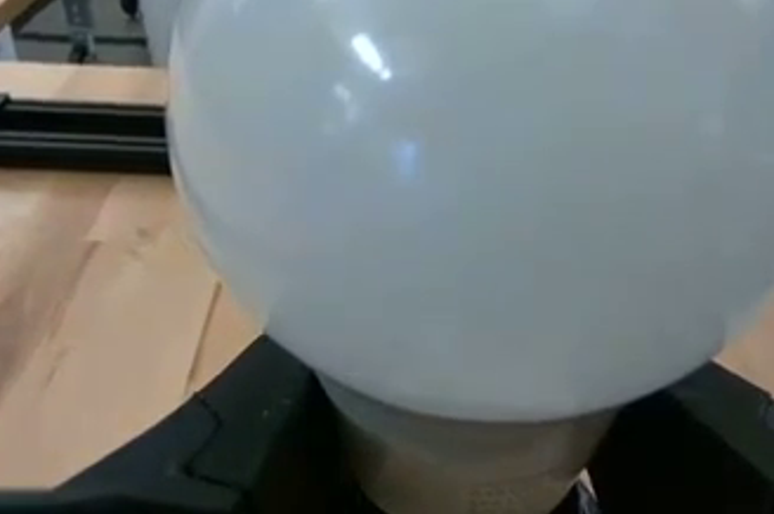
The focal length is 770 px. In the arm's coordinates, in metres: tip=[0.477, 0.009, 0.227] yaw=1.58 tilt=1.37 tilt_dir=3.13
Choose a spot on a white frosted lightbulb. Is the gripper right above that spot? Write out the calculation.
White frosted lightbulb: at (506, 102)
Spot straight below the gripper: below the image
Gap right in the image ~ -0.005 m
Gap up in the image ~ -0.035 m, ignoring height (the point only appears above the landing spot because of the viewpoint)
Image right, in the arm's axes = (cos(yaw), sin(yaw)) = (cos(1.58), sin(1.58)) = (-0.009, 1.000)
Image up, in the arm's axes = (-sin(yaw), cos(yaw)) = (-1.000, -0.009)
Move = gap right * image right + gap up * image up = -0.005 * (-0.009, 1.000) + (-0.035) * (-1.000, -0.009) = (0.035, -0.005) m
New position = tip + move = (0.477, 0.009) + (0.035, -0.005) = (0.512, 0.004) m
Distance to move = sqrt(0.035**2 + (-0.005)**2) = 0.035 m
Lined up (within 0.02 m)? 0.035 >= 0.02, so no
